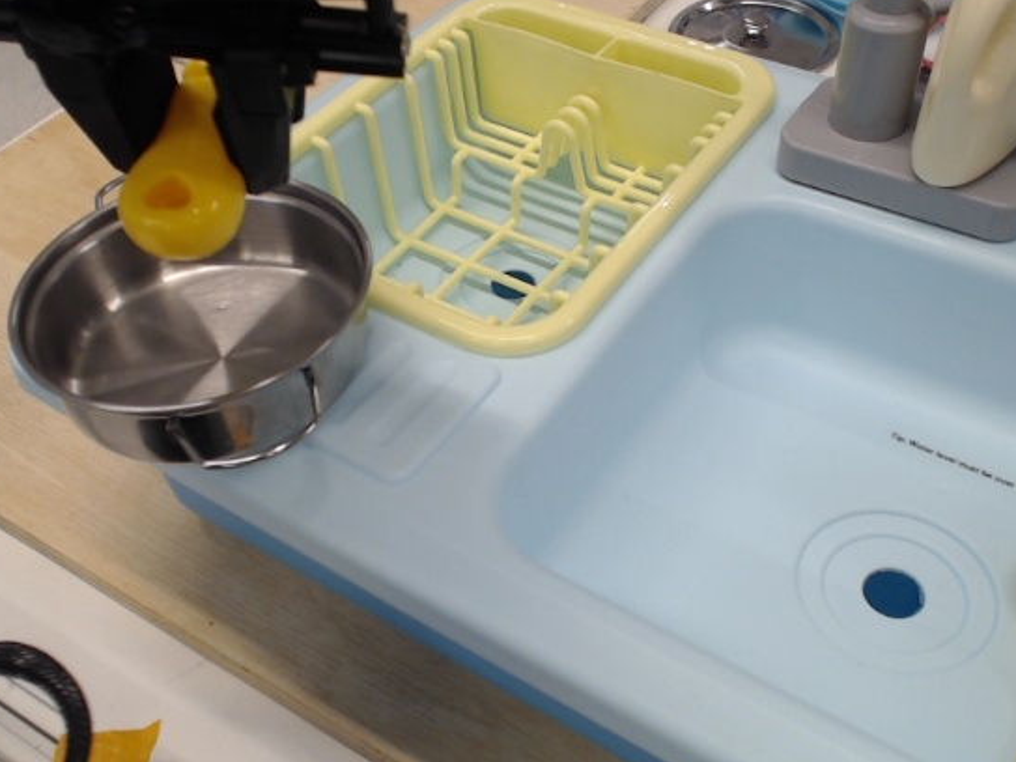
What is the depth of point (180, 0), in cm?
24.0
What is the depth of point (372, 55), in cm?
23.8
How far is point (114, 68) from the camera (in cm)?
24.9
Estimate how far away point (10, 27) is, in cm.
24.1
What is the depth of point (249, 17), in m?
0.231
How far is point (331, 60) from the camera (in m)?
0.241
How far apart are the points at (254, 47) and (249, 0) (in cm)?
1.0
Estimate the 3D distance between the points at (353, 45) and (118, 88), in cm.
5.7
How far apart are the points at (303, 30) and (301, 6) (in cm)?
0.7
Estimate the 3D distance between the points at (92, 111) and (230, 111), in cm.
3.2
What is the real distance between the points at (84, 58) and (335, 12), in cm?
5.2
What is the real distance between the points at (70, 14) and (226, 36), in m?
0.032
